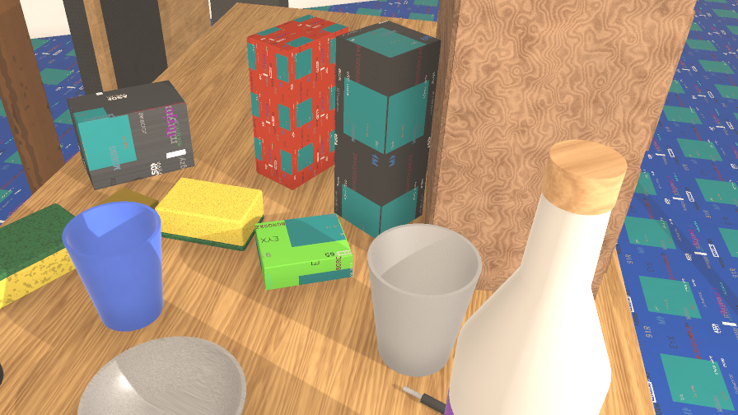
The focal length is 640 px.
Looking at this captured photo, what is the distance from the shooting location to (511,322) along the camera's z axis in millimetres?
289

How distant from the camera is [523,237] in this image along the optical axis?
0.589 m

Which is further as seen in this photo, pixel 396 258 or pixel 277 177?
pixel 277 177

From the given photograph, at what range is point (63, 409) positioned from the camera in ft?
1.638

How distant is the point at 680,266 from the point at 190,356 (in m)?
1.760

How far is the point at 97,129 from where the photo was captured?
706mm

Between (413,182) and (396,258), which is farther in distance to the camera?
(413,182)

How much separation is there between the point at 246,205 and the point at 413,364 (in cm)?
25.2

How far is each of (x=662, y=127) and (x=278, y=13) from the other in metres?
1.961

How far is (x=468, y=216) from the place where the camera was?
581 mm

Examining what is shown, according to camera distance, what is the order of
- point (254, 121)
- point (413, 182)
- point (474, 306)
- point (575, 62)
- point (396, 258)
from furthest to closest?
point (254, 121), point (413, 182), point (474, 306), point (396, 258), point (575, 62)

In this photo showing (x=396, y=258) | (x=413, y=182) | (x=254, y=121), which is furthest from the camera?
(x=254, y=121)

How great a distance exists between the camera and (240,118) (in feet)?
2.954

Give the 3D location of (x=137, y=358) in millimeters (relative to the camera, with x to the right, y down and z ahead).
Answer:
(-185, 120, 508)

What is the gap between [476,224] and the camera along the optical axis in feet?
1.919

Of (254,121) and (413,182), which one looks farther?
(254,121)

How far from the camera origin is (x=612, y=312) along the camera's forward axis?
613 mm

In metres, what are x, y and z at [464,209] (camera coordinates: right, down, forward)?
(0.086, 0.002, 0.577)

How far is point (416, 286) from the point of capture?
1.863 feet

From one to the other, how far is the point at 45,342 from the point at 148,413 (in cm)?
13.2

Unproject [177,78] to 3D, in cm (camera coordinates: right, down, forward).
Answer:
(-30.0, -20.2, 99.8)

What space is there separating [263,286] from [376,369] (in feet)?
0.486

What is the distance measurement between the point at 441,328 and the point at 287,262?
180 mm
